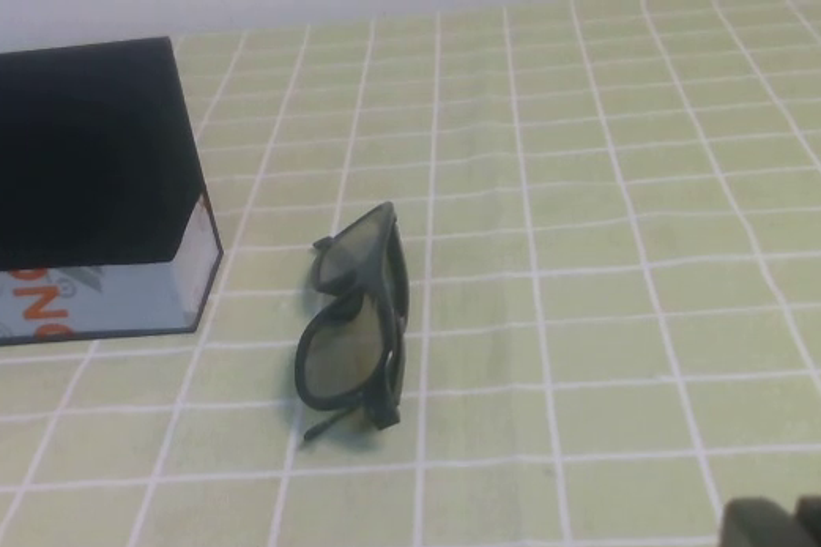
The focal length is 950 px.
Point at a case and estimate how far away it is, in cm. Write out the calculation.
Pixel: (60, 174)
Opposite edges: (56, 49), (78, 339)
Apparent size = √((78 - 56)² + (339 - 49)²) = 291 px
True size ≈ 12.1 cm
Distance = focal length · true size / apparent size = 950 · 12.1 / 291 = 39.5 cm
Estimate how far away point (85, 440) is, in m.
0.365
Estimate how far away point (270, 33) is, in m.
0.726
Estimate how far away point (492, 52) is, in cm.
64.2
